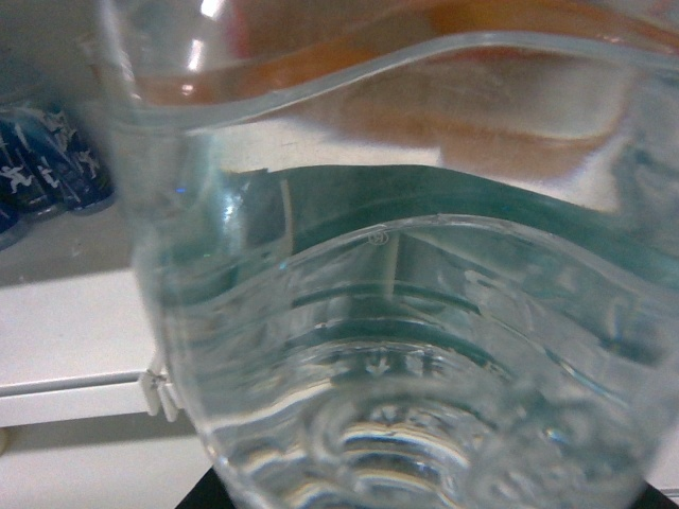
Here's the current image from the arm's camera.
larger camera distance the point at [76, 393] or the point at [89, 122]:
the point at [89, 122]
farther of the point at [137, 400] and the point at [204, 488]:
the point at [137, 400]
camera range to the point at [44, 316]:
40 cm
